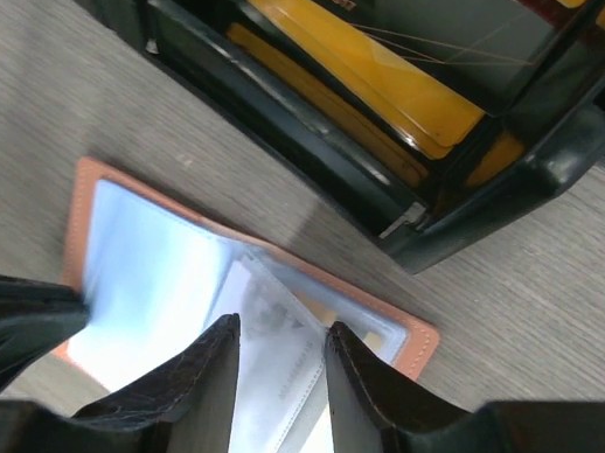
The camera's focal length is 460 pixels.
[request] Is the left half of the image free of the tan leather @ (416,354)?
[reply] yes
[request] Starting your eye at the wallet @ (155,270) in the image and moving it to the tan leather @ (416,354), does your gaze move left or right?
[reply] right
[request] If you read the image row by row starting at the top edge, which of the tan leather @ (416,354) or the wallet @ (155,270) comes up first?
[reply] the wallet
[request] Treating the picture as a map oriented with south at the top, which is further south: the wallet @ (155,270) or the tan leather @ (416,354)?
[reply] the wallet
